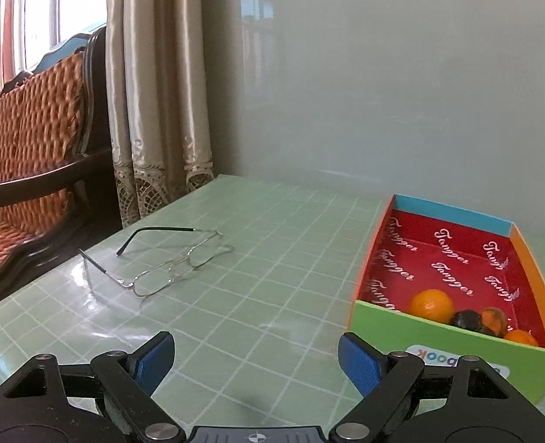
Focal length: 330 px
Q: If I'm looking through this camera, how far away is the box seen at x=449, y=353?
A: 7 in.
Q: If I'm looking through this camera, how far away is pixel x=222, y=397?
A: 7 in.
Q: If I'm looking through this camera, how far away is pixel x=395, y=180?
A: 22 in.
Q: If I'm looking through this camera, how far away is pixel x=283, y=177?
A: 26 in.
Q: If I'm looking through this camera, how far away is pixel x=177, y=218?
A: 18 in.
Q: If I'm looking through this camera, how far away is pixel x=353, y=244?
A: 15 in.
